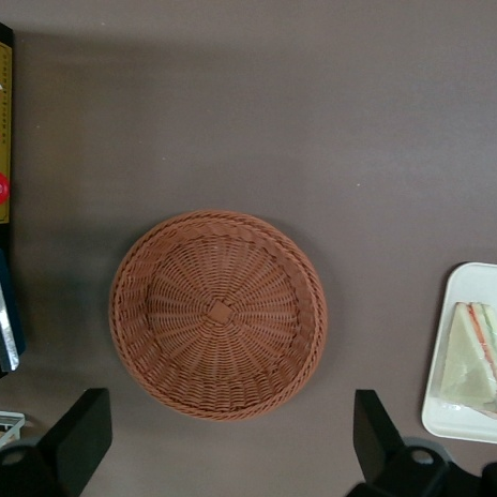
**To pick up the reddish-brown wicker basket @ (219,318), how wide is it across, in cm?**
29.1 cm

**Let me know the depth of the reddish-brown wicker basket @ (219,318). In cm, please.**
59.2 cm

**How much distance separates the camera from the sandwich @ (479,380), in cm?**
53.9 cm

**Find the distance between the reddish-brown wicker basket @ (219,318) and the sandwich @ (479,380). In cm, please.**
35.7 cm

